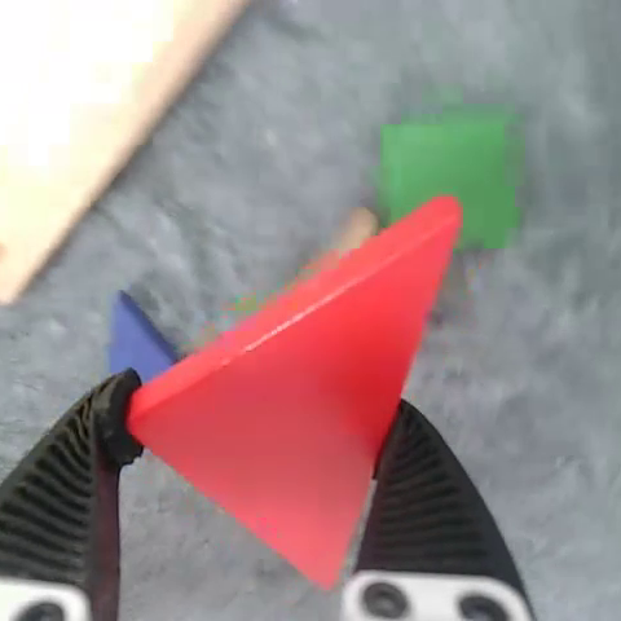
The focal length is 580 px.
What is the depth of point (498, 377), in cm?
20.2
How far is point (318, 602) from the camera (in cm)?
24.0
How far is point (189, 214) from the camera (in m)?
0.18
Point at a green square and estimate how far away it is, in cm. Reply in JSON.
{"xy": [452, 175], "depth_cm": 16.7}
